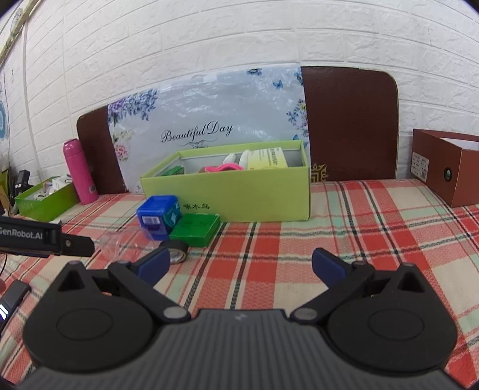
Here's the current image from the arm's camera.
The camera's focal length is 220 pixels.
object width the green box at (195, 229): 0.07 meters
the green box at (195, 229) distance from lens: 0.32 meters
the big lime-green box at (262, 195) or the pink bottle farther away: the pink bottle
